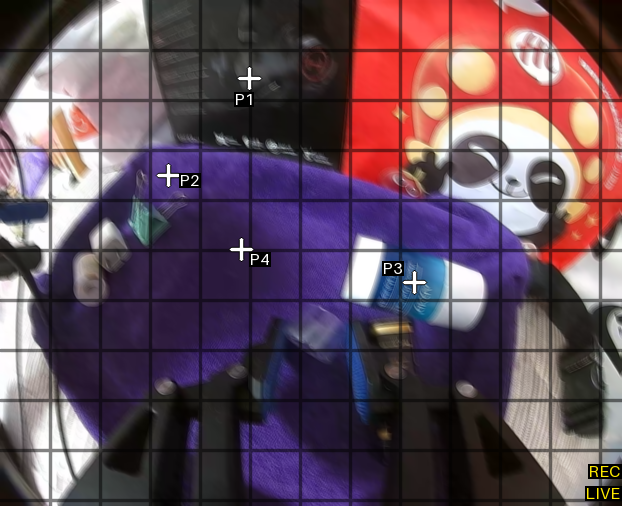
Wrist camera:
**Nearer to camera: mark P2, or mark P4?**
Mark P4 is nearer the lens.

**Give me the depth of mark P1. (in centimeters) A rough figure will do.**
14 cm from the camera.

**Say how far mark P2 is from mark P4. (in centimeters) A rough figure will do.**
It's about 12 cm.

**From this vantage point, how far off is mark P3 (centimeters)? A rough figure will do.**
11 cm from the camera.

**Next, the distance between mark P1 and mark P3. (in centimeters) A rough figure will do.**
Best guess: 19 cm.

